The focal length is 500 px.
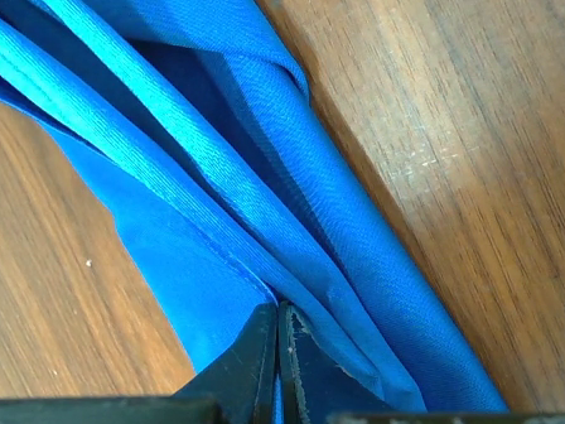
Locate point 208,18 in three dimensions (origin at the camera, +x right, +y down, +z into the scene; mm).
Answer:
(-18, -48, 127)

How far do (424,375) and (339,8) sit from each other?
9.4 cm

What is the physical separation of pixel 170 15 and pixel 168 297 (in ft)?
0.29

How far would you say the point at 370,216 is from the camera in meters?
0.12

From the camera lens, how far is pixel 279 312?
0.14 meters

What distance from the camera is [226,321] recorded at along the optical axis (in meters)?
0.16

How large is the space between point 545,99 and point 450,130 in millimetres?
20

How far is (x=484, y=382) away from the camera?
0.399 feet

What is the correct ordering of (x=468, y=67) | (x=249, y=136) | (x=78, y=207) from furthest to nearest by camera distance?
(x=78, y=207)
(x=249, y=136)
(x=468, y=67)

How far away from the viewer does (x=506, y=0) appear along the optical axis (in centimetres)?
10.4

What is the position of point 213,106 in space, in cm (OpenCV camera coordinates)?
(-1.8, -2.8, 13.6)

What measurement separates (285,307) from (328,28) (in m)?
0.07

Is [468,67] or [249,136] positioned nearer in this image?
[468,67]

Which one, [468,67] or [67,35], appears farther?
[67,35]

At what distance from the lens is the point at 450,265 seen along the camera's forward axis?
123 mm

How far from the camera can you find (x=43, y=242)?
0.21 metres

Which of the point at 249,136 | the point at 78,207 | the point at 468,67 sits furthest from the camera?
the point at 78,207

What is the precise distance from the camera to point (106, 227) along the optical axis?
7.48 inches

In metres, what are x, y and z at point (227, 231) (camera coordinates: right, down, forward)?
(-0.014, 0.005, 0.129)

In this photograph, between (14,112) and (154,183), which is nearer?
(154,183)

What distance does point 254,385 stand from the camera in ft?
0.27

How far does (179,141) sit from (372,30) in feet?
0.18
